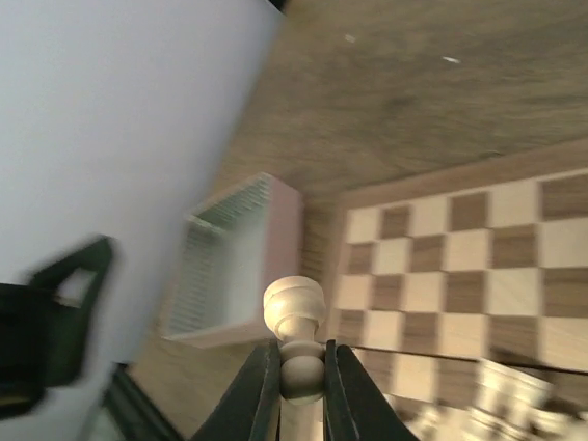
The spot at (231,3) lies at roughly 29 inches from the camera.
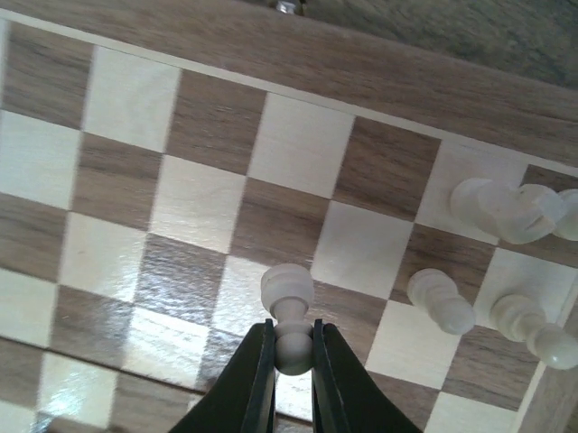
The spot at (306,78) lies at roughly 5 inches from the camera.
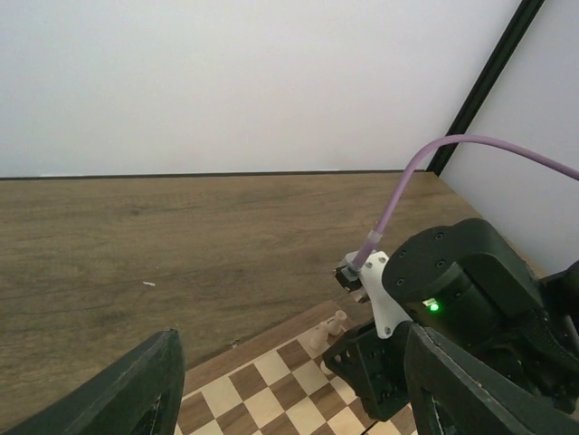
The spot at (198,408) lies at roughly 13 inches from the camera.
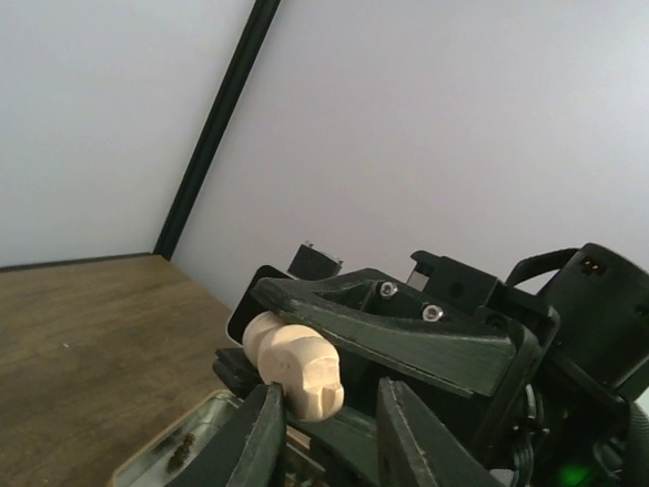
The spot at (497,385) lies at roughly 5 inches from the camera.
